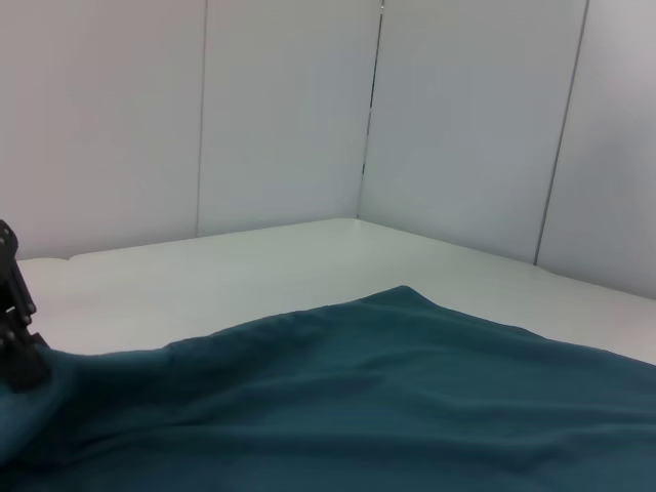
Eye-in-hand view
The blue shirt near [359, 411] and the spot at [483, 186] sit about 68 centimetres from each other.
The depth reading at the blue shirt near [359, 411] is 48 centimetres.
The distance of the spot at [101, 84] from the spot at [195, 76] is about 15 centimetres.
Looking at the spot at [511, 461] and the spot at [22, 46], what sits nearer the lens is the spot at [511, 461].
